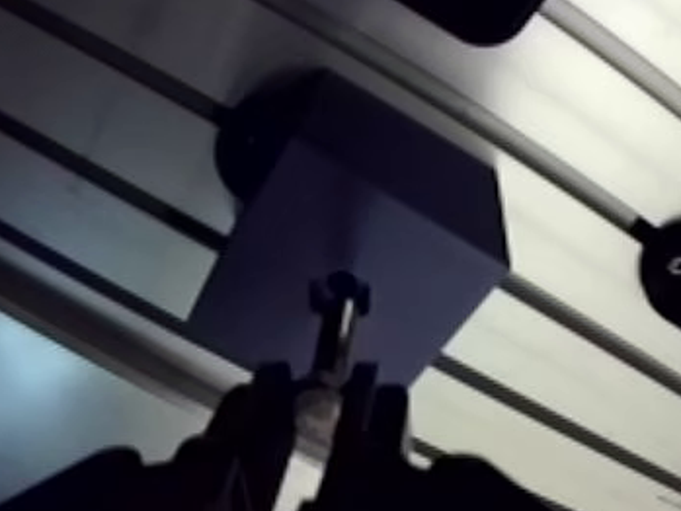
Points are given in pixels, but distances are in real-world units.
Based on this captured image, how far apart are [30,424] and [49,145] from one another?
151 mm

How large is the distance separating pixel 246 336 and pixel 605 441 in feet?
0.674

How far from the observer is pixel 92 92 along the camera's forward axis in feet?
0.915

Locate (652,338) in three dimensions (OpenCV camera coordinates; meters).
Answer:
(0.136, 0.035, 0.305)

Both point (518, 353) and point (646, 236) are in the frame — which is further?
point (518, 353)

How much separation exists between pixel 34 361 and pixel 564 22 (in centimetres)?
27.7

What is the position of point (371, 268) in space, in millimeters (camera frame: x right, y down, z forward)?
(9, 4, 222)

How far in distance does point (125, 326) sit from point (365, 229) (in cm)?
16.8

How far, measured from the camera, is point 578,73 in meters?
0.253

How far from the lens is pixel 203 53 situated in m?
0.266

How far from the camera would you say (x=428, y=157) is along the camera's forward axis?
9.77 inches

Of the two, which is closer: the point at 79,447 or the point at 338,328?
the point at 338,328

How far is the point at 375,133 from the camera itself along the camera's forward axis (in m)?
0.239

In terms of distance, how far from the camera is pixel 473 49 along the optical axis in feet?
0.834

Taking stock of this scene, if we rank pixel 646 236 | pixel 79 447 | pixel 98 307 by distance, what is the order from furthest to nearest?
pixel 79 447, pixel 98 307, pixel 646 236

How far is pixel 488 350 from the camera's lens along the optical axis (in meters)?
0.318

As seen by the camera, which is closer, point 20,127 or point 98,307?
point 20,127

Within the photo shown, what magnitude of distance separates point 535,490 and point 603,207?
158 millimetres

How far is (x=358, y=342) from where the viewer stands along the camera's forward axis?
23.4 cm

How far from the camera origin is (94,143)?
0.950 ft

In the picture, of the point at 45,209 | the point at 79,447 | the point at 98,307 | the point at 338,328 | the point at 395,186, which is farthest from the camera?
the point at 79,447

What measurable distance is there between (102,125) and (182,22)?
55 millimetres

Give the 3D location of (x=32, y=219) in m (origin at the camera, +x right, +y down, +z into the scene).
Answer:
(-0.137, -0.018, 0.312)
